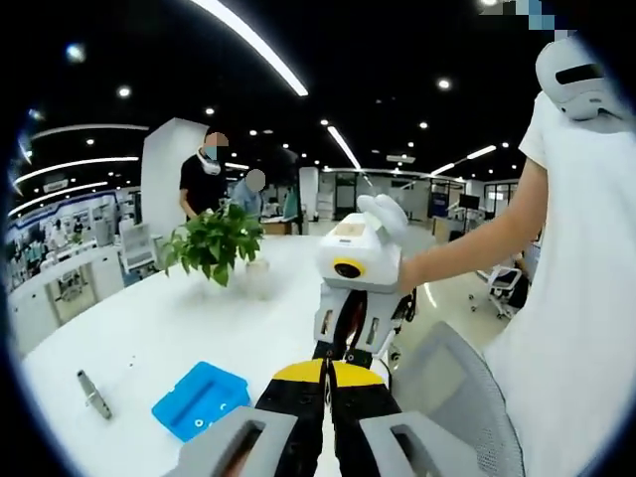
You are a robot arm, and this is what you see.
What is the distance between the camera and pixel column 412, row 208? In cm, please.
512.9 centimeters
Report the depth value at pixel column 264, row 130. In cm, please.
343.6 centimeters
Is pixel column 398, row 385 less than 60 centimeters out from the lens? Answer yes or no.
yes
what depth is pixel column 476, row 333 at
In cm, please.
149.1 centimeters
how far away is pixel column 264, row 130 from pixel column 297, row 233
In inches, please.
110.0 inches
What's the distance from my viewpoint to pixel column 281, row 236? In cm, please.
176.9 centimeters
